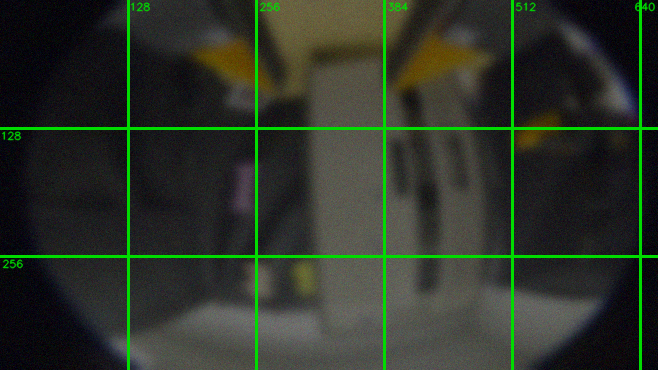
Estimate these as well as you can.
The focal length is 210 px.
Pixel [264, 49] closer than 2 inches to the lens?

Nope

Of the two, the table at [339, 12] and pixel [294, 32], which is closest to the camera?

The nearer one is the table at [339, 12].

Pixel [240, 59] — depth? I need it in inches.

Roughly 3.4 inches from the viewpoint.

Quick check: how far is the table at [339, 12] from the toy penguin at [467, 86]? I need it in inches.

That's roughly 20.8 inches.

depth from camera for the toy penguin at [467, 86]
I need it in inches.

Roughly 21.4 inches from the viewpoint.

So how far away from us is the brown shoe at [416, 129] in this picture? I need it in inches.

It's roughly 20.5 inches from the lens.

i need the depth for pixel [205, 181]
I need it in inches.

Roughly 42.6 inches.

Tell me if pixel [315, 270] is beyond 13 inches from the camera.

Yep

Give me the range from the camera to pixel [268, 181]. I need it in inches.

Maybe 43.1 inches.

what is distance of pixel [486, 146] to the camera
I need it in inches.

Roughly 41.1 inches.

